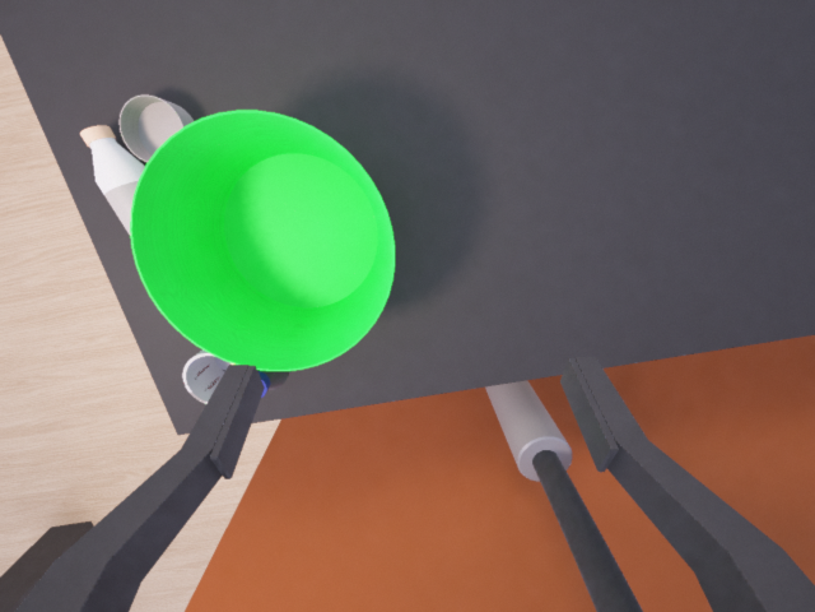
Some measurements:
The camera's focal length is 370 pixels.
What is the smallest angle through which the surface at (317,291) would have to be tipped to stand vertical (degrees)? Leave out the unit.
90

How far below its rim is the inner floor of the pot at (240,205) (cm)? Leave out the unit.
13.9

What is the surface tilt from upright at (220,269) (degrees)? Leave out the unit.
12

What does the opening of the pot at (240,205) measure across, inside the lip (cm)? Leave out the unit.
24.7

